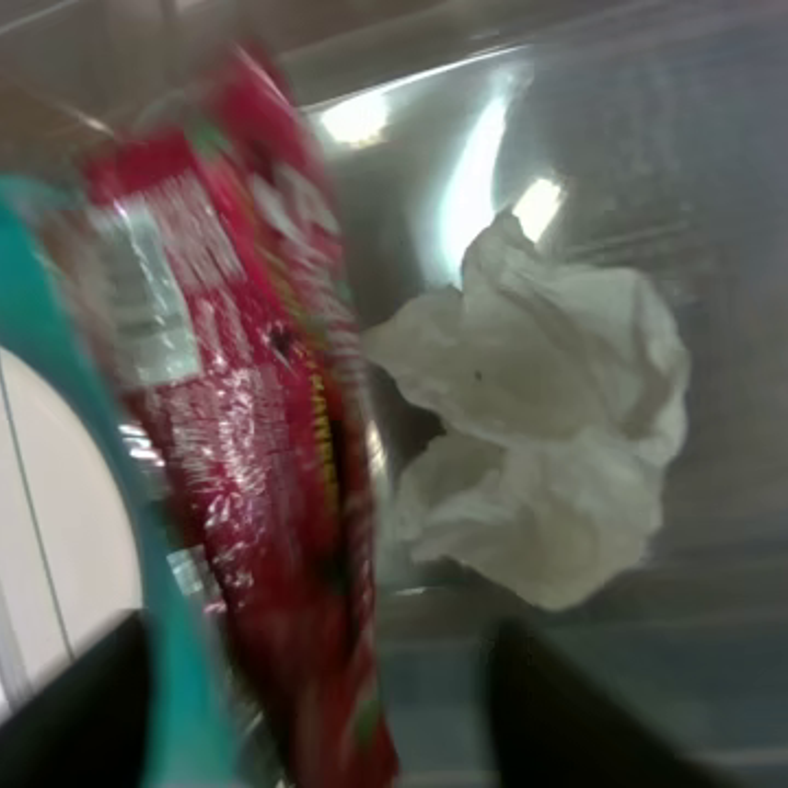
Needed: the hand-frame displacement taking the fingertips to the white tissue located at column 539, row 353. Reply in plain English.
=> 5.6 centimeters to the right, 0.5 centimeters up and 9.7 centimeters forward to get there.
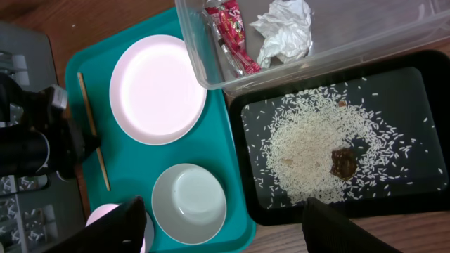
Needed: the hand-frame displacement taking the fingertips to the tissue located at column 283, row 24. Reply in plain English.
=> 7.8 centimeters to the right, 6.7 centimeters up and 25.5 centimeters forward to get there.
